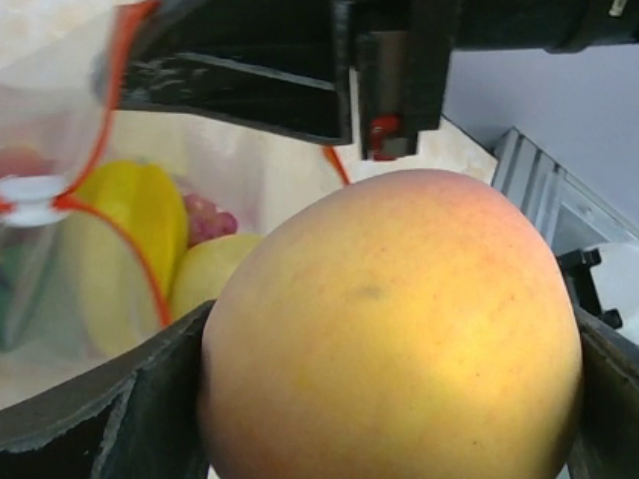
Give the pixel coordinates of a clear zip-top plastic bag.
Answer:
[46,120]

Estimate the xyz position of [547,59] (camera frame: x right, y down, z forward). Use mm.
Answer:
(248, -196, 622)

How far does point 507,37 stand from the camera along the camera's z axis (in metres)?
0.146

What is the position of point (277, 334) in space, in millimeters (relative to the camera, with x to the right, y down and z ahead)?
(-7, 16, 101)

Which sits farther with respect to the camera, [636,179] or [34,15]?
[636,179]

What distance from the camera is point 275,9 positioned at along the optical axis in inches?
6.17

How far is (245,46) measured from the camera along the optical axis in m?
0.167

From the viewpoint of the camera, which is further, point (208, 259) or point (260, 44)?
point (208, 259)

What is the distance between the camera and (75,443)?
0.263 ft

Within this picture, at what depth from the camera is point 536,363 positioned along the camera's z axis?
0.315ft

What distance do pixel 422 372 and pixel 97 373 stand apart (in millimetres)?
54

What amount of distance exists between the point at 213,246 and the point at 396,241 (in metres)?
0.205

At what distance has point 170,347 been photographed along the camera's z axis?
11.6cm

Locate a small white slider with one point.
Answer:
[25,197]

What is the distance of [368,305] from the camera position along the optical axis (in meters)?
0.096

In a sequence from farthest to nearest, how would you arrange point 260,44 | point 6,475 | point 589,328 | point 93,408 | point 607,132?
point 607,132 > point 260,44 > point 589,328 > point 93,408 > point 6,475

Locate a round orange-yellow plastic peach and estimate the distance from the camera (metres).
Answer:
(396, 363), 0.092 metres

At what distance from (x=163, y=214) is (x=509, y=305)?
0.223m

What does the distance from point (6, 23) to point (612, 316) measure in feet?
1.588

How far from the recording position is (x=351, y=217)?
10.7cm
